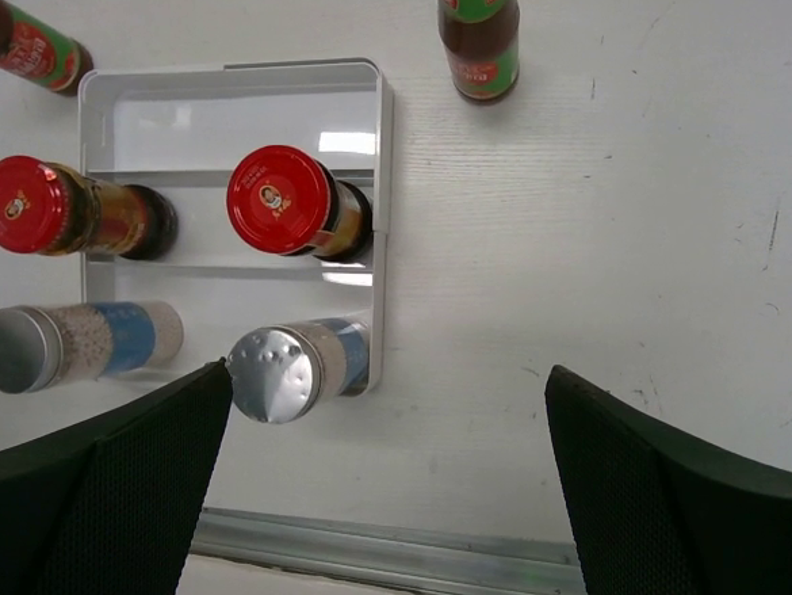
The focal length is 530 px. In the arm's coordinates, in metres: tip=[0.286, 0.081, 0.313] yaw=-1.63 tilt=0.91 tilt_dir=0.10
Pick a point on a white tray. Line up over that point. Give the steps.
White tray: pixel (172, 132)
Spot straight below the gripper: (476, 336)
Offset right in the image ~ -0.273 m
Offset up in the image ~ 0.182 m
Image right, in the arm's axes = (cos(yaw), sin(yaw)) = (cos(-1.63), sin(-1.63)) = (-0.059, -0.998)
Image up, in the arm's axes = (-sin(yaw), cos(yaw)) = (0.998, -0.059)
Move = offset right * image right + offset up * image up = -0.273 * (-0.059, -0.998) + 0.182 * (0.998, -0.059) = (0.198, 0.262) m
Goal = tip + move = (0.286, 0.081) + (0.198, 0.262) = (0.484, 0.343) m
Distance to move = sqrt(0.198**2 + 0.262**2) = 0.328 m
Lined up already (within 0.02 m)? 0.328 >= 0.02, so no
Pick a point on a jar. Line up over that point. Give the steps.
Jar: pixel (290, 209)
Spot straight below the gripper: (476, 336)
Offset right in the image ~ -0.100 m
Offset up in the image ~ 0.080 m
Image right, in the arm's axes = (cos(yaw), sin(yaw)) = (cos(-1.63), sin(-1.63)) = (-0.059, -0.998)
Image up, in the arm's axes = (-sin(yaw), cos(yaw)) = (0.998, -0.059)
Move = offset right * image right + offset up * image up = -0.100 * (-0.059, -0.998) + 0.080 * (0.998, -0.059) = (0.086, 0.095) m
Goal = tip + move = (0.286, 0.081) + (0.086, 0.095) = (0.372, 0.176) m
Distance to move = sqrt(0.086**2 + 0.095**2) = 0.128 m
Lined up already (within 0.02 m)? 0.128 >= 0.02, so no
